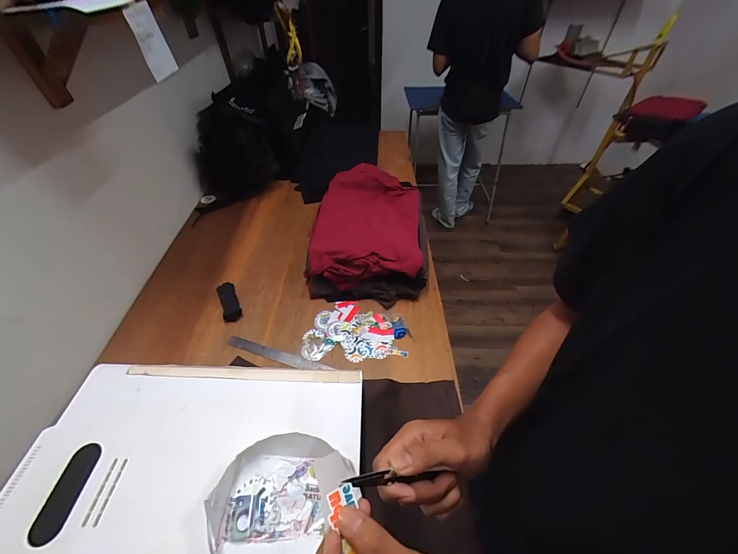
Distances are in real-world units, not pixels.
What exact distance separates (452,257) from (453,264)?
65mm

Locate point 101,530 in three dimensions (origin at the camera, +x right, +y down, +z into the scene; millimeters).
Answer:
(-364, 344, 422)

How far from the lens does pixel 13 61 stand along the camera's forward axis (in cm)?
60.4

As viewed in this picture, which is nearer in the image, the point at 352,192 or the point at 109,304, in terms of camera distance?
the point at 109,304

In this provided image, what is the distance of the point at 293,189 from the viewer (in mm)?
1289

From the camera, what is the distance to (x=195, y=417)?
20.50 inches

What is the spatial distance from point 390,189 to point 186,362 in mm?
852

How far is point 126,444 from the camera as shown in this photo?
19.35 inches

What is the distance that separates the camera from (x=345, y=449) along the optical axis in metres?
0.49

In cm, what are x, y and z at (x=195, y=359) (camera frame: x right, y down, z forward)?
(-44.9, 21.4, 80.6)

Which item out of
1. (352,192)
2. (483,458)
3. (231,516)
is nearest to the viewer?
(483,458)

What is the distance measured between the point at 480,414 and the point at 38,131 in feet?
3.36

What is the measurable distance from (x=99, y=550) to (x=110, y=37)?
0.81 m

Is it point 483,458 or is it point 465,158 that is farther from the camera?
point 465,158

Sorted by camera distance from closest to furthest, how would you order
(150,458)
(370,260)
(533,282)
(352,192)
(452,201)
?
(150,458)
(370,260)
(352,192)
(533,282)
(452,201)

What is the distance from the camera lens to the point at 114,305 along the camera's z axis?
0.88 meters

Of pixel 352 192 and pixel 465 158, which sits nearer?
pixel 352 192

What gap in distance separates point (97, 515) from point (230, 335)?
0.43 m

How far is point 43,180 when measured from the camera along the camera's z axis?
2.349ft

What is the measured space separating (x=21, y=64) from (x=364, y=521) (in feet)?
3.24

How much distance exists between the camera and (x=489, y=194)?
2688 mm

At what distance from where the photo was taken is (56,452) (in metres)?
0.48

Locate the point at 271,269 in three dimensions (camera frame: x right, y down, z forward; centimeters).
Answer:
(-31.8, -2.6, 101.6)
